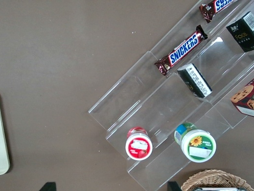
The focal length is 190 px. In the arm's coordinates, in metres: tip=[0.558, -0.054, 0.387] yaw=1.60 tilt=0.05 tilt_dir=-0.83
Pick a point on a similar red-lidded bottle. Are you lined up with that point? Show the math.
Similar red-lidded bottle: at (138, 146)
Where the gripper would land: (126, 118)
Error right in the picture ~ 0.028 m
Error up in the picture ~ -0.040 m
Picture right, in the arm's axes = (cos(yaw), sin(yaw)) = (cos(1.60), sin(1.60)) = (-0.029, 1.000)
Picture up, in the arm's axes = (-sin(yaw), cos(yaw)) = (-1.000, -0.029)
Move = error right * picture right + error up * picture up = 0.028 * (-0.029, 1.000) + (-0.040) * (-1.000, -0.029) = (0.039, 0.029) m
New position = tip + move = (0.558, -0.054) + (0.039, 0.029) = (0.597, -0.025) m
Distance to move = sqrt(0.039**2 + 0.029**2) = 0.049 m
Lined up (within 0.02 m)? 0.049 >= 0.02, so no
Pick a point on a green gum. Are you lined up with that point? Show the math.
Green gum: at (194, 143)
Where the gripper would land: (126, 118)
Error right in the picture ~ 0.120 m
Error up in the picture ~ -0.017 m
Picture right, in the arm's axes = (cos(yaw), sin(yaw)) = (cos(1.60), sin(1.60)) = (-0.029, 1.000)
Picture up, in the arm's axes = (-sin(yaw), cos(yaw)) = (-1.000, -0.029)
Move = error right * picture right + error up * picture up = 0.120 * (-0.029, 1.000) + (-0.017) * (-1.000, -0.029) = (0.014, 0.120) m
New position = tip + move = (0.558, -0.054) + (0.014, 0.120) = (0.572, 0.066) m
Distance to move = sqrt(0.014**2 + 0.120**2) = 0.121 m
Lined up (within 0.02 m)? 0.121 >= 0.02, so no
